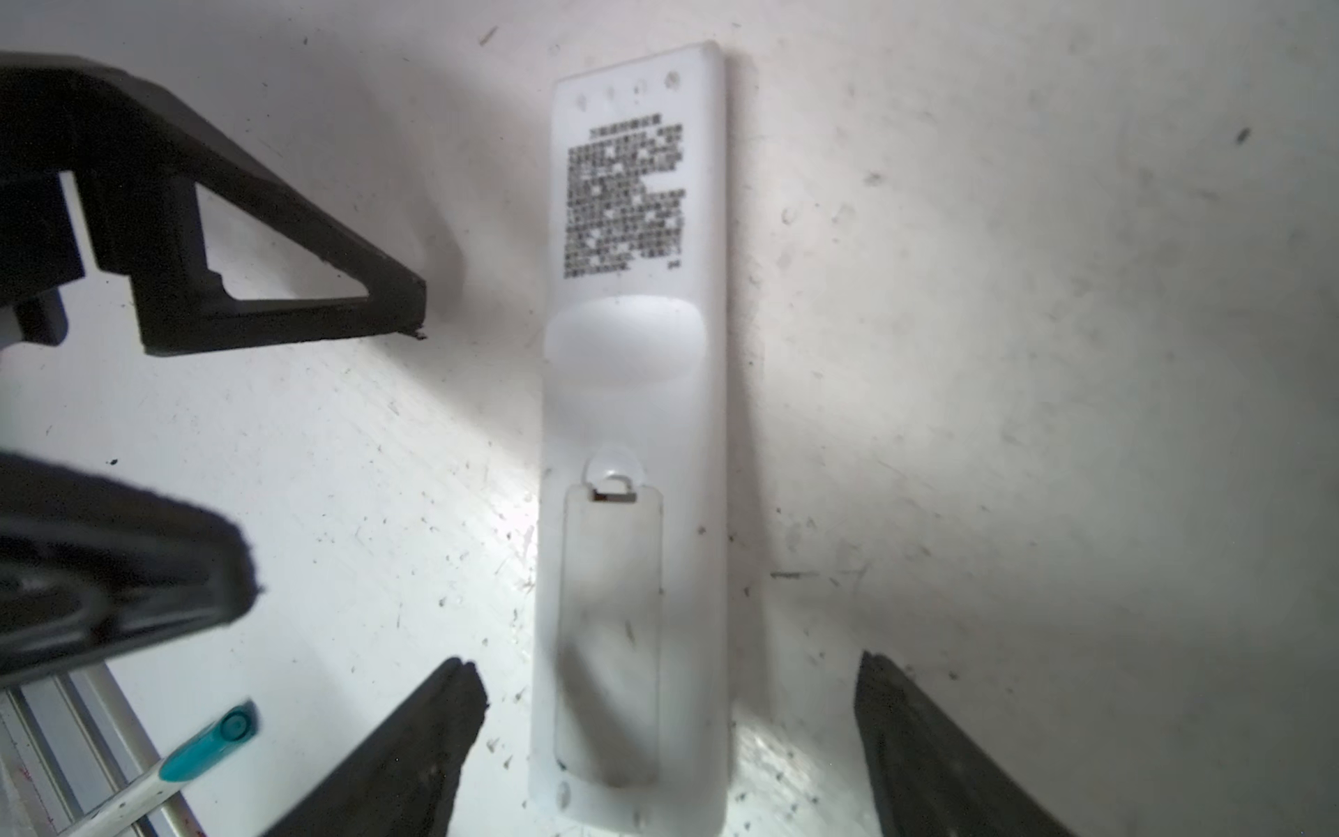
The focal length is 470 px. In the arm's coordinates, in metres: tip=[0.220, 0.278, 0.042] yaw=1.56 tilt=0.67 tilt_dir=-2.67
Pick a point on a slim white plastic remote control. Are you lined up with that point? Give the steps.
Slim white plastic remote control: at (630, 745)
Where the gripper would land if it went straight down: (686, 650)
Error right in the picture ≈ -0.013 m
Error up in the picture ≈ -0.020 m
Picture right, in the arm's axes = (cos(yaw), sin(yaw)) = (cos(1.56), sin(1.56)) = (0.011, 1.000)
Picture up, in the arm's axes = (-sin(yaw), cos(yaw)) = (-1.000, 0.011)
Move = error right × picture right + error up × picture up = -0.013 × (0.011, 1.000) + (-0.020) × (-1.000, 0.011) = (0.020, -0.013) m
New position = tip + move = (0.220, 0.278) + (0.020, -0.013) = (0.240, 0.265) m
Distance to move = √(0.020² + (-0.013)²) = 0.024 m
Lined up (within 0.02 m)? 0.024 ≥ 0.02, so no
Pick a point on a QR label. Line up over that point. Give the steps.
QR label: at (625, 222)
Where the gripper would land if it went straight down: (686, 650)
Error right in the picture ≈ -0.014 m
Error up in the picture ≈ 0.099 m
Picture right, in the arm's axes = (cos(yaw), sin(yaw)) = (cos(1.56), sin(1.56)) = (0.011, 1.000)
Picture up, in the arm's axes = (-sin(yaw), cos(yaw)) = (-1.000, 0.011)
Move = error right × picture right + error up × picture up = -0.014 × (0.011, 1.000) + 0.099 × (-1.000, 0.011) = (-0.099, -0.013) m
New position = tip + move = (0.220, 0.278) + (-0.099, -0.013) = (0.121, 0.265) m
Distance to move = √((-0.099)² + (-0.013)²) = 0.100 m
Lined up to begin with (within 0.02 m)? 0.100 ≥ 0.02, so no
